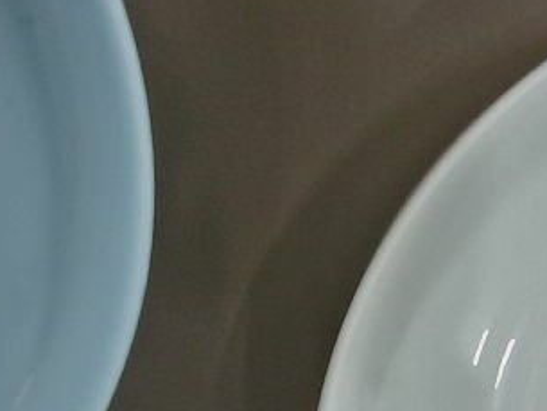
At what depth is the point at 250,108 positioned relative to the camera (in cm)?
15.2

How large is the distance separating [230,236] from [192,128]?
21mm

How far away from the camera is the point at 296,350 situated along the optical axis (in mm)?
166

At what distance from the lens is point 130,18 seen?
145mm

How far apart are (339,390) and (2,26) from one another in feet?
0.279

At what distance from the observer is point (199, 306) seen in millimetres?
160

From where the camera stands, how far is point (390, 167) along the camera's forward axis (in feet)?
0.522

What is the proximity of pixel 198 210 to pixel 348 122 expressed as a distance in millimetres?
32

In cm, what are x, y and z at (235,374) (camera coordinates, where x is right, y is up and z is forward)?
(-0.7, -3.3, 16.5)

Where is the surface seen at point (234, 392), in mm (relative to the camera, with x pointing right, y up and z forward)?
(-8, -36, 166)

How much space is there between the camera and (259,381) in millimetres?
166

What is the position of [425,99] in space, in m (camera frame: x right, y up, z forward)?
(0.029, 0.020, 0.157)

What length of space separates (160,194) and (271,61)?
0.031 metres

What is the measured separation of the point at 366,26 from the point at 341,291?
0.051 m

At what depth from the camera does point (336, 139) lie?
15.6 centimetres

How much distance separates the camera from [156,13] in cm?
14.6

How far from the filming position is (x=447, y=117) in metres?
0.158

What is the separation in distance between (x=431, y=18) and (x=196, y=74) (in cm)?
4.4
